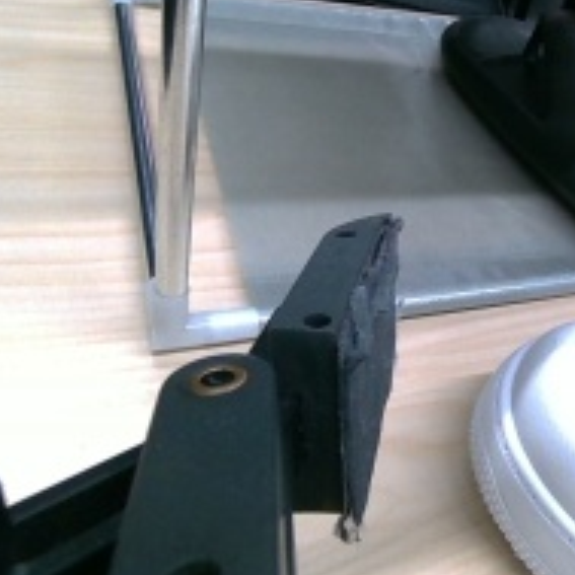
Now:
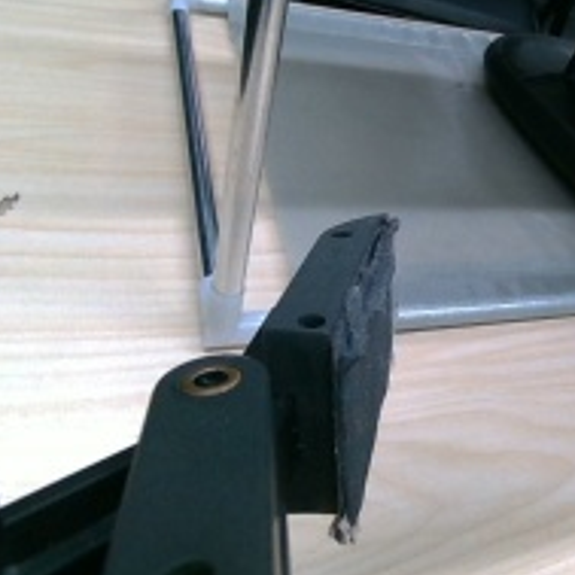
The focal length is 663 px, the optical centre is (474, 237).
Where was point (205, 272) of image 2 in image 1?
[150, 273]
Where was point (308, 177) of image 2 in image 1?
[259, 172]
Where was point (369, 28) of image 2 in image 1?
[322, 16]
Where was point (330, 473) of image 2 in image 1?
on the gripper
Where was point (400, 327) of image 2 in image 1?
hidden
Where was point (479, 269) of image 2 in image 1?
[436, 257]
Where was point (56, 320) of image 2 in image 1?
out of view
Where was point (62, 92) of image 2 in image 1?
out of view
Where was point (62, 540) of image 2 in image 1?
on the gripper
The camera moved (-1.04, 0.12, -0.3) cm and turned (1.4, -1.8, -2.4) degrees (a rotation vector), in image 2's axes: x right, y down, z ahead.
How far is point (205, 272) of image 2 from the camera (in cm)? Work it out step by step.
Match in image 1: (150, 273)
Lens distortion: small
With the camera's turn undone = (150, 273) rotated by (-1.4, 1.8, 2.4) degrees = (173, 276)
Shift in x = 173 - 205 = -32 px
Pixels from centre = 173 - 474 = -301 px
Depth = (focal length · move right - pixels from centre · move ahead) / shift = (663 · (-1.04) - (-301) · (-0.3)) / (-32) = (-689.52 - 90.3) / (-32) = -779.82 / (-32) = 24.4 cm
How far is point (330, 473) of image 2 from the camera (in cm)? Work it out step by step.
Match in image 1: it moves with the camera, so can't triangulate
Depth by eye ≈ 7.6 cm
